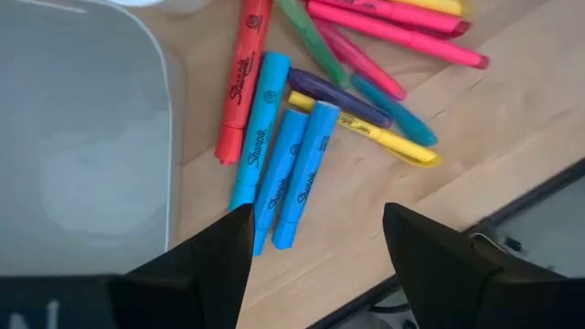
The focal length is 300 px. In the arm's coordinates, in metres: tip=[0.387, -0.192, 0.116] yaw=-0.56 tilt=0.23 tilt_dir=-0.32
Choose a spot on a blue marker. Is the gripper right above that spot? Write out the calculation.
Blue marker: at (275, 62)
Where the gripper would land: (275, 151)
Gap right in the picture ~ 0.001 m
Gap up in the picture ~ 0.059 m
Picture right, in the arm's axes = (cos(yaw), sin(yaw)) = (cos(-0.56), sin(-0.56)) = (0.847, -0.531)
Picture up, in the arm's axes = (-sin(yaw), cos(yaw)) = (0.531, 0.847)
Move = gap right * picture right + gap up * picture up = 0.001 * (0.847, -0.531) + 0.059 * (0.531, 0.847) = (0.032, 0.049) m
Target = tip + move = (0.387, -0.192) + (0.032, 0.049) = (0.419, -0.143) m
Distance to move = sqrt(0.032**2 + 0.049**2) = 0.059 m
Lined up (within 0.02 m)? 0.059 >= 0.02, so no
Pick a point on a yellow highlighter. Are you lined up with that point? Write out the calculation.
Yellow highlighter: at (409, 151)
Where the gripper would land: (275, 151)
Gap right in the picture ~ 0.106 m
Gap up in the picture ~ -0.005 m
Picture right, in the arm's axes = (cos(yaw), sin(yaw)) = (cos(-0.56), sin(-0.56)) = (0.847, -0.531)
Picture up, in the arm's axes = (-sin(yaw), cos(yaw)) = (0.531, 0.847)
Move = gap right * picture right + gap up * picture up = 0.106 * (0.847, -0.531) + (-0.005) * (0.531, 0.847) = (0.087, -0.061) m
Target = tip + move = (0.387, -0.192) + (0.087, -0.061) = (0.474, -0.253) m
Distance to move = sqrt(0.087**2 + (-0.061)**2) = 0.106 m
Lined up (within 0.02 m)? 0.106 >= 0.02, so no
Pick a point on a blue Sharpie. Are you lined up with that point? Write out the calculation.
Blue Sharpie: at (272, 187)
Where the gripper would land: (275, 151)
Gap right in the picture ~ -0.003 m
Gap up in the picture ~ -0.027 m
Picture right, in the arm's axes = (cos(yaw), sin(yaw)) = (cos(-0.56), sin(-0.56)) = (0.847, -0.531)
Picture up, in the arm's axes = (-sin(yaw), cos(yaw)) = (0.531, 0.847)
Move = gap right * picture right + gap up * picture up = -0.003 * (0.847, -0.531) + (-0.027) * (0.531, 0.847) = (-0.017, -0.021) m
Target = tip + move = (0.387, -0.192) + (-0.017, -0.021) = (0.370, -0.213) m
Distance to move = sqrt((-0.017)**2 + (-0.021)**2) = 0.027 m
Lined up (within 0.02 m)? 0.027 >= 0.02, so no
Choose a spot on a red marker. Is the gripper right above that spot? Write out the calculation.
Red marker: at (254, 18)
Where the gripper would land: (275, 151)
Gap right in the picture ~ -0.012 m
Gap up in the picture ~ 0.086 m
Picture right, in the arm's axes = (cos(yaw), sin(yaw)) = (cos(-0.56), sin(-0.56)) = (0.847, -0.531)
Picture up, in the arm's axes = (-sin(yaw), cos(yaw)) = (0.531, 0.847)
Move = gap right * picture right + gap up * picture up = -0.012 * (0.847, -0.531) + 0.086 * (0.531, 0.847) = (0.036, 0.079) m
Target = tip + move = (0.387, -0.192) + (0.036, 0.079) = (0.423, -0.113) m
Distance to move = sqrt(0.036**2 + 0.079**2) = 0.087 m
Lined up (within 0.02 m)? 0.087 >= 0.02, so no
